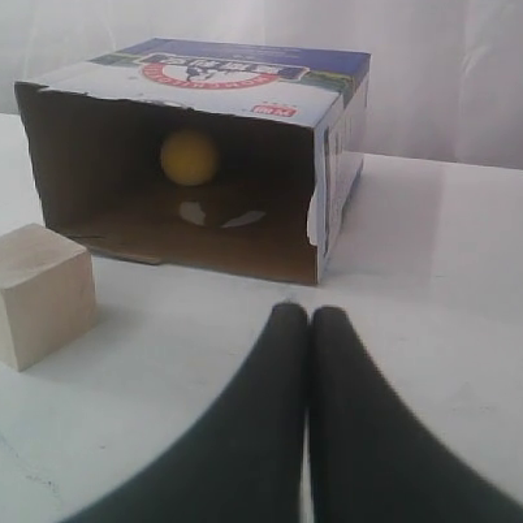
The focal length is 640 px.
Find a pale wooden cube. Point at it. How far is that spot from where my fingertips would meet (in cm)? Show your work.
Where the fingertips would meet: at (306, 354), depth ≈ 12.0 cm
Pale wooden cube: at (26, 293), depth ≈ 39.5 cm
Ahead = object depth - fingertip depth = 39.5 - 12.0 = 27.5 cm
Right of the fingertips ≈ -17.2 cm
Down from the fingertips ≈ 3.5 cm
Distance = √(ahead² + right² + down²) = √(27.5² + (-17.2)² + 3.5²) = 32.6 cm
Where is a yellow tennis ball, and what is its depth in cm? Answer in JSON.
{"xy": [190, 156], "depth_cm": 65.5}
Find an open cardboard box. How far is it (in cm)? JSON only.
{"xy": [240, 74], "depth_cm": 55.9}
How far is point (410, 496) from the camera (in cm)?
6.3
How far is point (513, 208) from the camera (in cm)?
63.1
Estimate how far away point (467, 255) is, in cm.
54.7
